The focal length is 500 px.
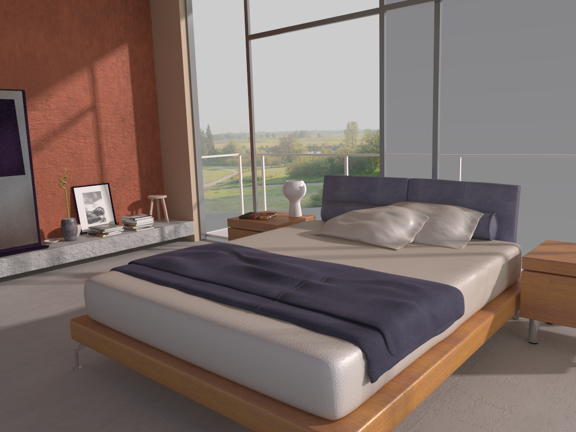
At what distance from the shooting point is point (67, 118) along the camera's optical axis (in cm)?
563

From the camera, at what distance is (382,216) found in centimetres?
358

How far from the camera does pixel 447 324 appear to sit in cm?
240

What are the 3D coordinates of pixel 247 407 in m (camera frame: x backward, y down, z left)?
(-2.00, 0.77, 0.16)

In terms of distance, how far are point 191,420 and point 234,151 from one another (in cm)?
2116

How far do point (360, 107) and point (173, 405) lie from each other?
73.7 feet

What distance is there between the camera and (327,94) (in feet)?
76.8

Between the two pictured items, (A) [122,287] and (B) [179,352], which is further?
(A) [122,287]

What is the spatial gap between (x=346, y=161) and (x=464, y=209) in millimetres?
2387

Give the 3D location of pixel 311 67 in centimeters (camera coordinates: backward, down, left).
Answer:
(-2308, -688, -108)

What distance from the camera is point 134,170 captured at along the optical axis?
634 cm

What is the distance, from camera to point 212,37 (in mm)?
22136

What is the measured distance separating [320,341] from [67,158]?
4727 mm

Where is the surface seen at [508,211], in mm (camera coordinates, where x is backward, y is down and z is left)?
(-3505, -34, -1548)

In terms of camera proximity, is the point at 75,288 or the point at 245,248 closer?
the point at 245,248

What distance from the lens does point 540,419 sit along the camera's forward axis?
2324mm

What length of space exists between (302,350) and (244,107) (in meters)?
21.8

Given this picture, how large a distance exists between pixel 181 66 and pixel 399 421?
518cm

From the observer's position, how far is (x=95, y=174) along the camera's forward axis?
5950 millimetres

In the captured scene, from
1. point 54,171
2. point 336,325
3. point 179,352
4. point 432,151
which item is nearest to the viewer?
point 336,325

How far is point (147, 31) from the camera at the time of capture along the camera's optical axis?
6.32 meters

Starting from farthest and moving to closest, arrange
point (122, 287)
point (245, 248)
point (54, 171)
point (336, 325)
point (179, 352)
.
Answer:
point (54, 171) → point (245, 248) → point (122, 287) → point (179, 352) → point (336, 325)
